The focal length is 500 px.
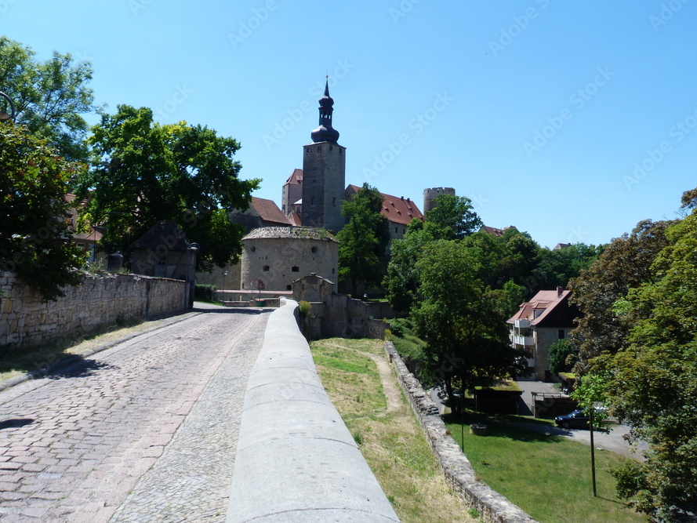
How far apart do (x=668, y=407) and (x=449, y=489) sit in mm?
7807

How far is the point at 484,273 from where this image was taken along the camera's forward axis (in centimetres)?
4918

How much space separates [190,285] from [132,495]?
2172cm

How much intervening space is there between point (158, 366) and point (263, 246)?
1288 inches

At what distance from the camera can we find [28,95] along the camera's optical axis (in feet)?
89.9

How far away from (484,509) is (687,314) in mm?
8604

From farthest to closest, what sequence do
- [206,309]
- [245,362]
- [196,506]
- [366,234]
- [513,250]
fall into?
[513,250]
[366,234]
[206,309]
[245,362]
[196,506]

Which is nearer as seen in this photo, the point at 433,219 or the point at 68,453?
the point at 68,453

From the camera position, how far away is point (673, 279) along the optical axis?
39.2 feet

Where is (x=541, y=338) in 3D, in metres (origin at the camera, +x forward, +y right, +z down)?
(40.66, 15.63, 6.23)

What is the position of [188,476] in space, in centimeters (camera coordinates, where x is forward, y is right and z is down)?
(418, -132, 178)

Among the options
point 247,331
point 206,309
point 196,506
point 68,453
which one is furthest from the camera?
point 206,309

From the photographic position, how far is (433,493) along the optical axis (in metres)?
6.50

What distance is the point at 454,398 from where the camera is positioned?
102 ft

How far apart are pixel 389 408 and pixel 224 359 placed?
3.70m

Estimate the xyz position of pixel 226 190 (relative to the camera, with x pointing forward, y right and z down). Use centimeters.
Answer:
(3004, -728, -420)

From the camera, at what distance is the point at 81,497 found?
378 cm

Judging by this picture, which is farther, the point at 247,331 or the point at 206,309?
the point at 206,309

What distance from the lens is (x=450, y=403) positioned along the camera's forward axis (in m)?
30.2

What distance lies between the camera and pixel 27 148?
32.2 feet

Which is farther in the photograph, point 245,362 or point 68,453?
point 245,362

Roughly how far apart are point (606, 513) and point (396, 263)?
116ft

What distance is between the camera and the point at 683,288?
11648 mm
